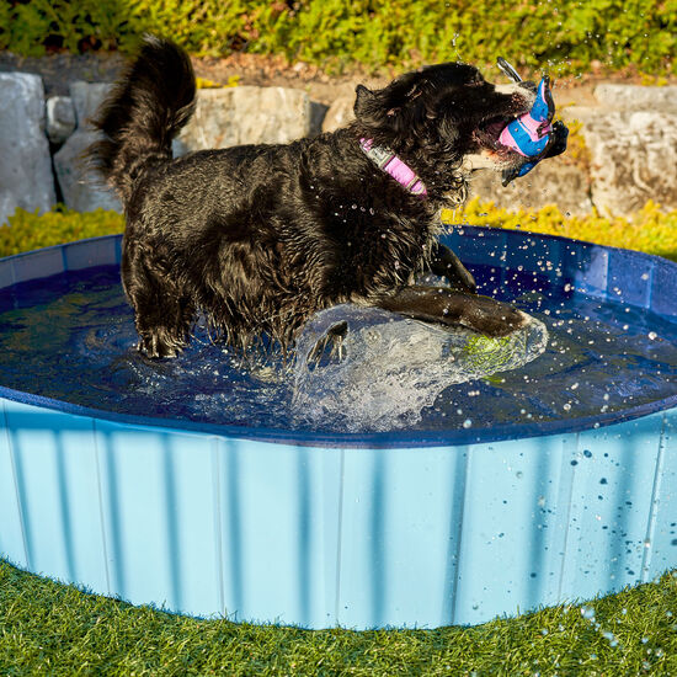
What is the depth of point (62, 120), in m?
6.352
